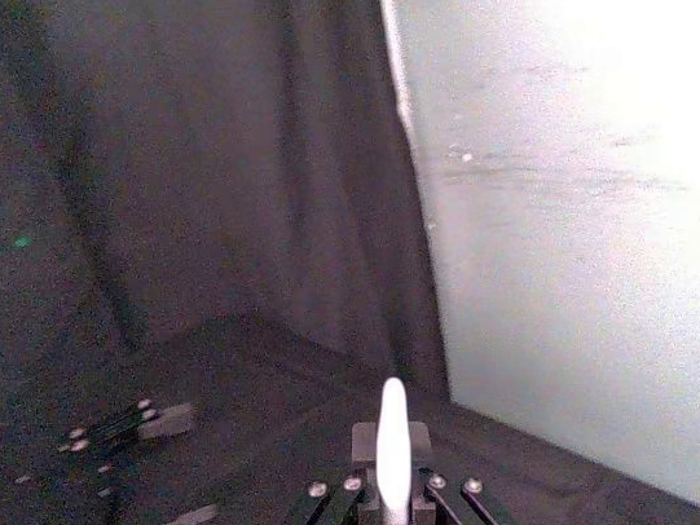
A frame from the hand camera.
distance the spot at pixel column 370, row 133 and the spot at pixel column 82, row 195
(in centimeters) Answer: It's about 41.6 centimeters.
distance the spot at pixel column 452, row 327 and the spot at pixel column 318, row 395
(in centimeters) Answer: It's about 39.9 centimeters.
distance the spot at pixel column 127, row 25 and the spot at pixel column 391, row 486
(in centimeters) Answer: It's about 69.5 centimeters.
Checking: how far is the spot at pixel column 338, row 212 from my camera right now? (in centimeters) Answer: About 82.3 centimeters from the camera.
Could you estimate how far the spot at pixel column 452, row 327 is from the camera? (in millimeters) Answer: The spot at pixel column 452, row 327 sits about 893 millimeters away.
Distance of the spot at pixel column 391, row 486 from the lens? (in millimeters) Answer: It's roughly 137 millimeters from the lens.
